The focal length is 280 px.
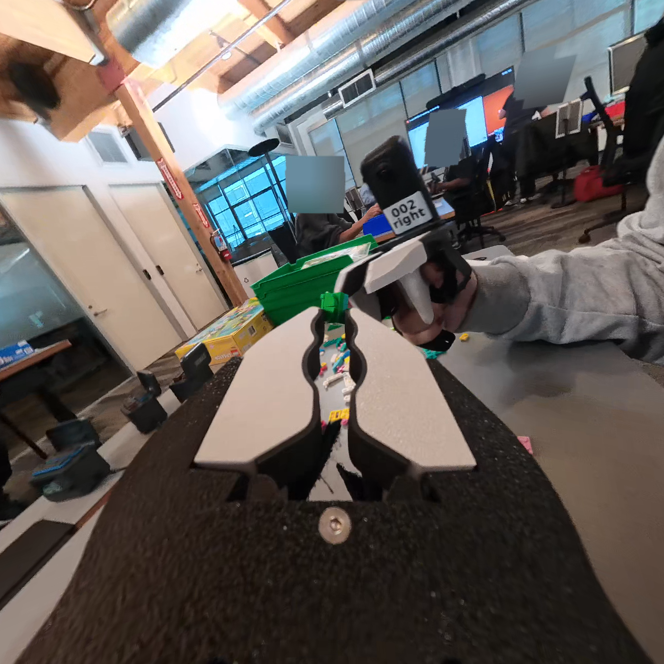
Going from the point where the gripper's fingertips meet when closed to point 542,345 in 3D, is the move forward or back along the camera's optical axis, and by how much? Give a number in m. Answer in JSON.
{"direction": "forward", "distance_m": 0.167}

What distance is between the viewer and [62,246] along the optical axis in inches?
130.11

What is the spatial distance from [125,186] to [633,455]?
5559 millimetres

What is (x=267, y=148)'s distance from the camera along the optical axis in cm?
336.8

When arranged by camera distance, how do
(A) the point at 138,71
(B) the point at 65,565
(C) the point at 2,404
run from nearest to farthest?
(B) the point at 65,565, (C) the point at 2,404, (A) the point at 138,71

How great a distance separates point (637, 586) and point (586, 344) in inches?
8.69

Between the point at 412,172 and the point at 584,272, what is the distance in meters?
0.20

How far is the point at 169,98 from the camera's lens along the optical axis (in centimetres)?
365.9

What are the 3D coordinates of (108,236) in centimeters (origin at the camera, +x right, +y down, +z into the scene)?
(-304.0, -130.7, 379.4)

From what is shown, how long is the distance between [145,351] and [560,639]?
4720 millimetres

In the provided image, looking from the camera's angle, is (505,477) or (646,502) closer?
(505,477)

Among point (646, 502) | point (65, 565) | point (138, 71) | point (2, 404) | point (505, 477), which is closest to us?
point (505, 477)

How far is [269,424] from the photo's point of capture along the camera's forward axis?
7.2cm

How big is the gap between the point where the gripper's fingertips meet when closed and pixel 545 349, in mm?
284

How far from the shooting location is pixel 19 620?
248mm

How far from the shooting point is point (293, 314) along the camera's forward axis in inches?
27.94

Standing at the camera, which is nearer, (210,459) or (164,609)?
(164,609)

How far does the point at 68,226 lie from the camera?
339.8 cm

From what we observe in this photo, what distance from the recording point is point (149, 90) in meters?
4.06

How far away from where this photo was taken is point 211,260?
12.024ft

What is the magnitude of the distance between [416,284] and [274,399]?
14.2 cm

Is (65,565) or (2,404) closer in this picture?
(65,565)

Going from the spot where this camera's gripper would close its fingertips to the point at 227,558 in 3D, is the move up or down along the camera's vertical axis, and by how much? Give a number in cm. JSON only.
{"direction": "down", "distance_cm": 4.6}

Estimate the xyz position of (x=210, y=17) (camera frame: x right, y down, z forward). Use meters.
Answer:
(-0.986, -2.544, 2.253)

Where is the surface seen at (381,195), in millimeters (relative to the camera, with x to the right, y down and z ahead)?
(48, -132, 269)

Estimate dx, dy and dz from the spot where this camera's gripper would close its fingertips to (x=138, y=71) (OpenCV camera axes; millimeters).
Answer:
(-2013, -2702, 2759)

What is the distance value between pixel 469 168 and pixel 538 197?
2.20 metres
